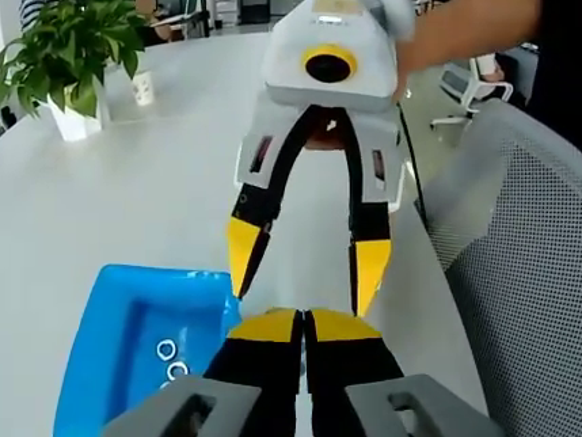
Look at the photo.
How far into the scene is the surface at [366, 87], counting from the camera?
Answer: About 0.138 m
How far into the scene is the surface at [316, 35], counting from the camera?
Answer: About 0.111 m
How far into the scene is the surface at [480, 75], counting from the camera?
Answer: About 1.354 m
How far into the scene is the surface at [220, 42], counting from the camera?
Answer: About 1.181 m
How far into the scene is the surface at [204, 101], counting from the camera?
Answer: About 0.584 m
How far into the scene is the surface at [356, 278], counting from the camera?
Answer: About 0.160 m
